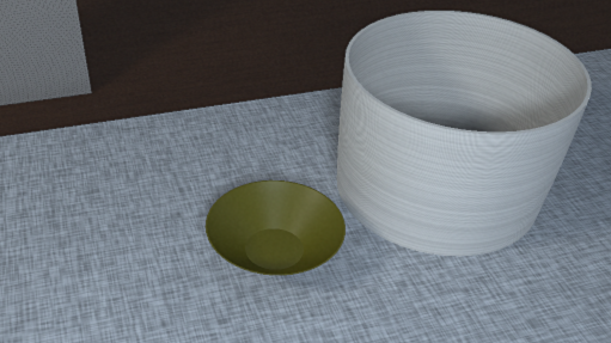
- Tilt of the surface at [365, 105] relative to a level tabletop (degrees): 90 degrees
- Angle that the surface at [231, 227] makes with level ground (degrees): 41 degrees
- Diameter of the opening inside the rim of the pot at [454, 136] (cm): 24.5 cm
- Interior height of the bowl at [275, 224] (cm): 3.6 cm
